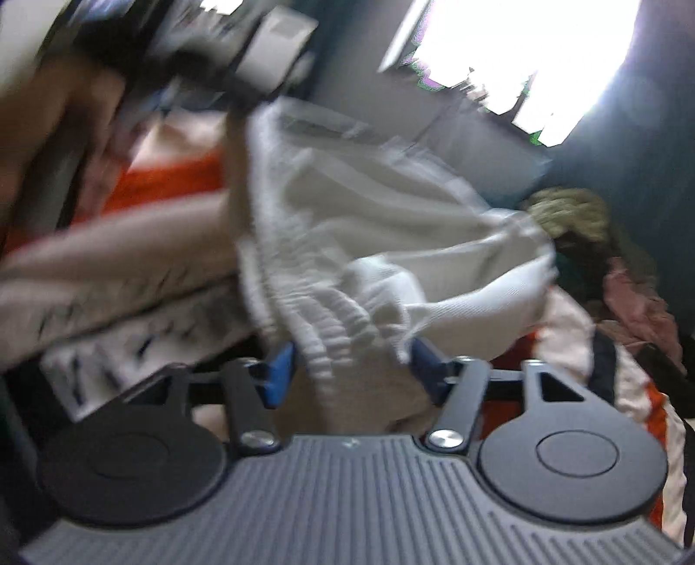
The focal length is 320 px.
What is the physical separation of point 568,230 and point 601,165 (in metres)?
0.480

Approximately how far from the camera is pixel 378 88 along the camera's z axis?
1705mm

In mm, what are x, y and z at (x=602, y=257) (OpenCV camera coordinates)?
(1036, -61, 1071)

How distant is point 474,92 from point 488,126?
20.0 centimetres

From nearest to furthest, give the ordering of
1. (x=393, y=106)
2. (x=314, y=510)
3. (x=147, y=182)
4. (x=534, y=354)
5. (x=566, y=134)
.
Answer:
(x=314, y=510)
(x=147, y=182)
(x=534, y=354)
(x=566, y=134)
(x=393, y=106)

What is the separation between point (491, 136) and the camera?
1.499 m

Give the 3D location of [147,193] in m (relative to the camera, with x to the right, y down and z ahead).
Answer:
(-0.231, -0.088, 0.296)

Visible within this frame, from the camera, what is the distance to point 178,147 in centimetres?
38.5

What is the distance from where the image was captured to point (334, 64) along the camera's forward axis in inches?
68.88

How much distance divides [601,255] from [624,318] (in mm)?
297

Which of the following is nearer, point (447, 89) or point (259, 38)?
point (259, 38)

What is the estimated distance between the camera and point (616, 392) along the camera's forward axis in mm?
398

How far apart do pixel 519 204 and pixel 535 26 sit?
1131 millimetres

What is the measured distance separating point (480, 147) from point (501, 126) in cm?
19.8

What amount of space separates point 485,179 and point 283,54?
3.945 feet

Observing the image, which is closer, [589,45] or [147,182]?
[147,182]

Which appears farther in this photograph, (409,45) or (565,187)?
(409,45)

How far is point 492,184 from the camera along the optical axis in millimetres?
1560

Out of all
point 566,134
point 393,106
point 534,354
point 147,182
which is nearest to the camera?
point 147,182

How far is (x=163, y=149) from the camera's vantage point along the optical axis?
368 mm

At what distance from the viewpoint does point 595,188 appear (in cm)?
123.4

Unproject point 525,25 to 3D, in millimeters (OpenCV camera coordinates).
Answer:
(984, -1430, 1267)

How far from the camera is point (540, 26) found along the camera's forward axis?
122.1 cm
